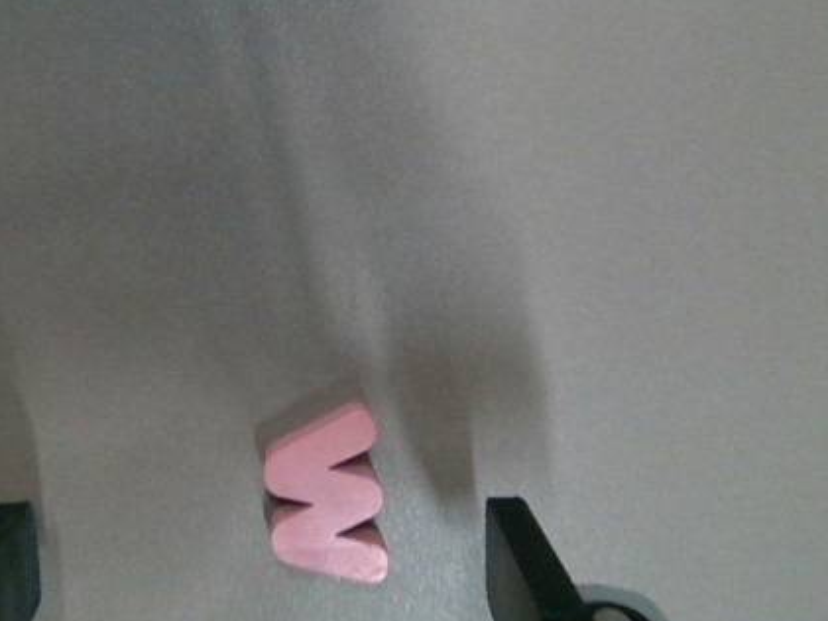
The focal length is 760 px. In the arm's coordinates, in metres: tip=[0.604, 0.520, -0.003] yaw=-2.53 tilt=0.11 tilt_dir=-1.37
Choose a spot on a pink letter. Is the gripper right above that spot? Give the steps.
Pink letter: pixel (329, 494)
Where the gripper would land: (263, 509)
Error right in the image ≈ 0.013 m
Error up in the image ≈ 0.007 m
Image right, in the arm's axes = (cos(yaw), sin(yaw)) = (cos(-2.53), sin(-2.53)) = (-0.819, -0.574)
Image up, in the arm's axes = (-sin(yaw), cos(yaw)) = (0.574, -0.819)
Move = error right · image right + error up · image up = 0.013 · (-0.819, -0.574) + 0.007 · (0.574, -0.819) = (-0.007, -0.013) m
New position = tip + move = (0.604, 0.520) + (-0.007, -0.013) = (0.597, 0.507) m
Distance to move = √((-0.007)² + (-0.013)²) = 0.015 m
Lined up (within 0.02 m)? 0.015 < 0.02, so yes
